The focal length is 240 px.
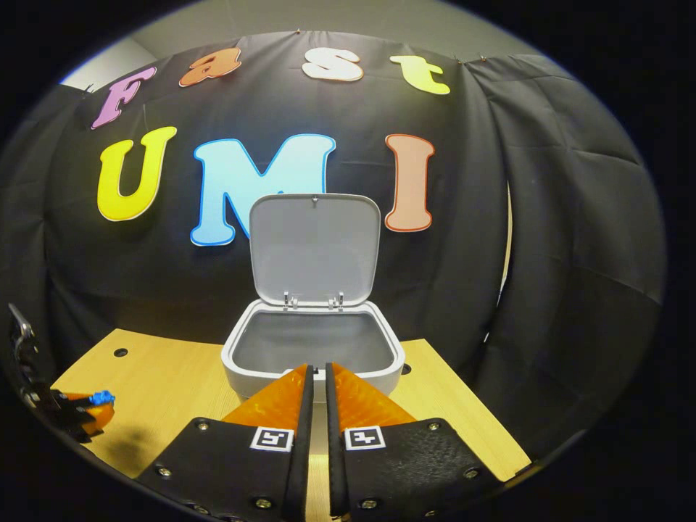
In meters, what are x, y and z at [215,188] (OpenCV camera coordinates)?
(-0.299, -0.196, 0.445)

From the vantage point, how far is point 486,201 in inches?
22.98

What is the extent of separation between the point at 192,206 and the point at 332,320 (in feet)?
1.445

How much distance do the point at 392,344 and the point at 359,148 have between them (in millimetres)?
485

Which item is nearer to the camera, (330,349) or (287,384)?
(287,384)

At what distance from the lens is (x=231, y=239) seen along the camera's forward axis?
0.483 meters

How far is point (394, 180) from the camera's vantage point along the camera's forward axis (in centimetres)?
53.9

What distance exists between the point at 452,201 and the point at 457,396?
60.3 cm

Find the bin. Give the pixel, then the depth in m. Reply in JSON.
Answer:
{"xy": [313, 338], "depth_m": 0.409}

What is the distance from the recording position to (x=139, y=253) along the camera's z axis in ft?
1.436

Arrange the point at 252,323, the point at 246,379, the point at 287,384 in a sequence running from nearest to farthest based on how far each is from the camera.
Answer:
1. the point at 287,384
2. the point at 246,379
3. the point at 252,323

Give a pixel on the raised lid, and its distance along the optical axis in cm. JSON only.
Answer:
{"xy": [315, 250], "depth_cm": 34.8}

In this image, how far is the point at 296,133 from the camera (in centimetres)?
46.2

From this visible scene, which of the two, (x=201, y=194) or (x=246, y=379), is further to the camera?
(x=201, y=194)

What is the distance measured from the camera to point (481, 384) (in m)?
0.611

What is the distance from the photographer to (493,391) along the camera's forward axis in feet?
1.801

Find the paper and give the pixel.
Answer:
[102,396]

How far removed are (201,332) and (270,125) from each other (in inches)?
26.75

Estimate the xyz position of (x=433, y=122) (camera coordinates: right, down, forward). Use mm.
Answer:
(266, -457, 528)

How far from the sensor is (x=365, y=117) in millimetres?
485
